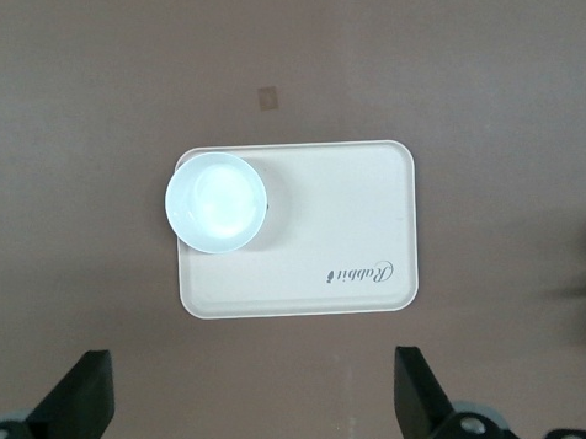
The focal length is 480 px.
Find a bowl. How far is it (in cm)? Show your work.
Position in the image: (217, 202)
Endpoints: (165, 203), (266, 203)
Apparent span = 266 − 165 = 101 px
True span ≈ 12.2 cm
Distance from the camera = focal length × true span / apparent span = 480 × 12.2 / 101 = 58.0 cm
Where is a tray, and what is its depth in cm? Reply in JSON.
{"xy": [344, 210], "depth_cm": 61.5}
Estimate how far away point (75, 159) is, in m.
0.613
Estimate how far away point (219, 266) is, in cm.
61.5
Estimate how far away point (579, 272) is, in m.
0.621
